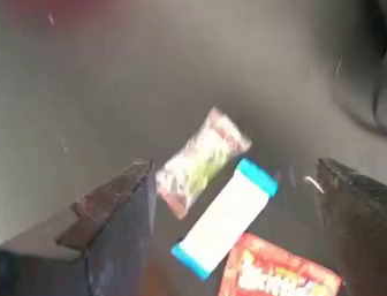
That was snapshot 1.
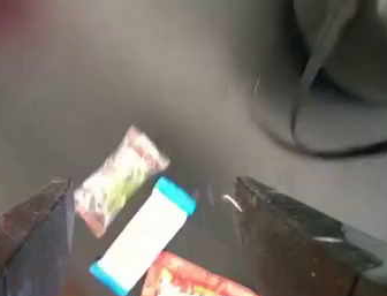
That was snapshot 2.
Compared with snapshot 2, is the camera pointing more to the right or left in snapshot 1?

left

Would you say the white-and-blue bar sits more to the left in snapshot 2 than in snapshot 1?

yes

